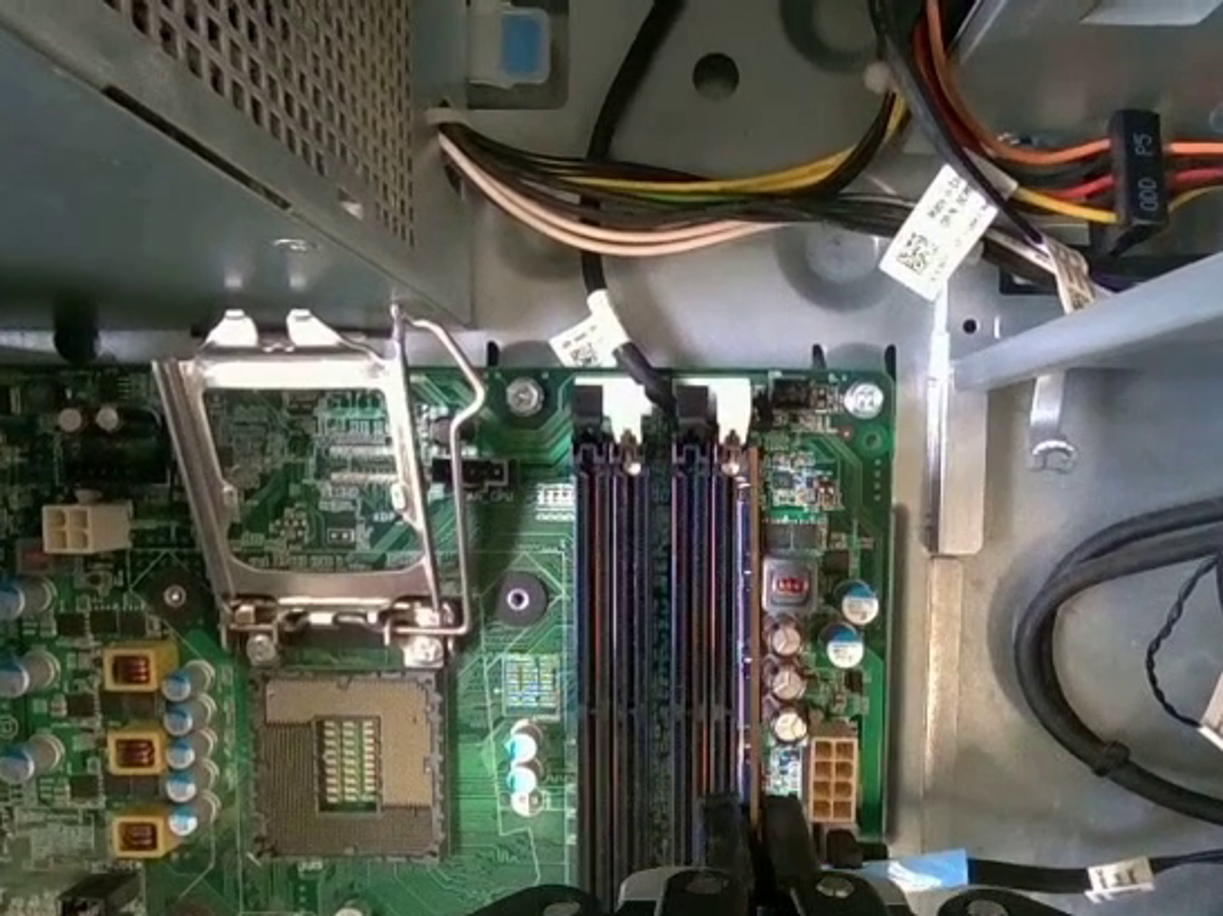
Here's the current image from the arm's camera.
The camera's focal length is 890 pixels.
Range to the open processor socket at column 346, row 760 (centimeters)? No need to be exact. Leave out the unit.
19
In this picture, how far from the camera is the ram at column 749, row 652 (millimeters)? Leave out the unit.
184
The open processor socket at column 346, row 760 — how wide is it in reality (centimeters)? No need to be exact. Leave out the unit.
4
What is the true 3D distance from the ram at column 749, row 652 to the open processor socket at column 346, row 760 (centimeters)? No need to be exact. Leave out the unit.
9
